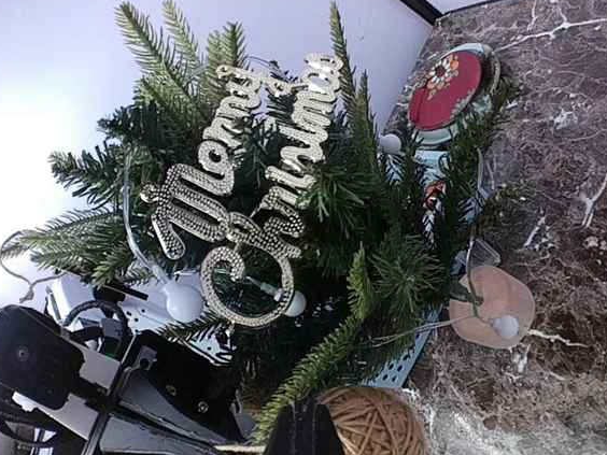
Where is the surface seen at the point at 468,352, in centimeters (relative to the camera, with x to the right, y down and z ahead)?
(18.1, 13.6, 36.0)

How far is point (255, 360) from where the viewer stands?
20.5 cm

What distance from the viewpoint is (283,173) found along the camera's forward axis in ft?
0.495

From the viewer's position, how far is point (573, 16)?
13.99 inches

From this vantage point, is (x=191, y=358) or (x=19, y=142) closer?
(x=191, y=358)

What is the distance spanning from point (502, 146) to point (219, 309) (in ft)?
1.410

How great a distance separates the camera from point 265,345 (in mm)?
206

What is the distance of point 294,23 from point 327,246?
640mm

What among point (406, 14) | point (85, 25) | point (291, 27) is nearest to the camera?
point (85, 25)

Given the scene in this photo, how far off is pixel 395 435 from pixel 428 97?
22.47 inches

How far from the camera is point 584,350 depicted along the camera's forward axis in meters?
0.246

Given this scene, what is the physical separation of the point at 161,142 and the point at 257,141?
0.155ft

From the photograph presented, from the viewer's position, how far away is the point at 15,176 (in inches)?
21.90

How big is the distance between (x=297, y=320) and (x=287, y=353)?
21 mm

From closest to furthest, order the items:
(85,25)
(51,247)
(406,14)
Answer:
(51,247), (85,25), (406,14)

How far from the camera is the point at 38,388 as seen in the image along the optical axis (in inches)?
5.04

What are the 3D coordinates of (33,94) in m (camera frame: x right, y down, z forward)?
(-0.500, -0.250, 0.528)

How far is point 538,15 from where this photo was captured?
415 mm

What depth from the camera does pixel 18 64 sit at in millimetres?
500

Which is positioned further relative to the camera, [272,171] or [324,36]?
[324,36]

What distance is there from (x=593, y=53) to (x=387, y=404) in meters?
0.469

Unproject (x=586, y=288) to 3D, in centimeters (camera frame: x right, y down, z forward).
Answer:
(26.0, 5.5, 26.7)

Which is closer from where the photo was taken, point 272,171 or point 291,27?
point 272,171
